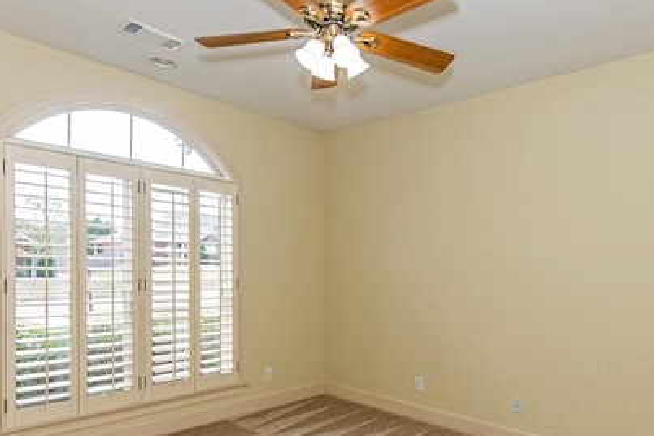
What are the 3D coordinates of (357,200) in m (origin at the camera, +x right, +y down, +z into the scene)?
(0.31, -0.16, 4.94)

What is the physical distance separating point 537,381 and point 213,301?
2667mm

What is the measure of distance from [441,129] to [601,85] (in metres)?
1.32

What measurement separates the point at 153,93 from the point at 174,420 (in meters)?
2.54

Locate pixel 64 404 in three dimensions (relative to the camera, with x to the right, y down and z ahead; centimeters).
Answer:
(-172, 124, 347)

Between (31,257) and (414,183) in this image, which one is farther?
(414,183)

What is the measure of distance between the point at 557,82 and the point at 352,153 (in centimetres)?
210

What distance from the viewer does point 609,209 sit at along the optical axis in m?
3.13

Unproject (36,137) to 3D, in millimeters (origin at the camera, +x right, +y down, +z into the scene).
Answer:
(-1862, -509, 3562)

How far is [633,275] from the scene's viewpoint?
298 cm

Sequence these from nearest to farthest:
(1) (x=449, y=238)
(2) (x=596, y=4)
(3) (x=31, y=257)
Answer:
(2) (x=596, y=4)
(3) (x=31, y=257)
(1) (x=449, y=238)

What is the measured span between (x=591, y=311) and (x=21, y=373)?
370cm

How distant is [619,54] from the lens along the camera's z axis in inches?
121

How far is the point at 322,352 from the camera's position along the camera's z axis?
5.13 m

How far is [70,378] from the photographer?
3.50m

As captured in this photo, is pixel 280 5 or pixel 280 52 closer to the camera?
pixel 280 5

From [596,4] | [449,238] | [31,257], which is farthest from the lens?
[449,238]

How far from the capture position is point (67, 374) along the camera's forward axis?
3485 millimetres

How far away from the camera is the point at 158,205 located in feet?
13.2

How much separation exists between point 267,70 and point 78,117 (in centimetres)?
134

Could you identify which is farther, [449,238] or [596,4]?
[449,238]

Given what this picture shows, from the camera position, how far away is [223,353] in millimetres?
4345

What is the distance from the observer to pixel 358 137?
497 cm
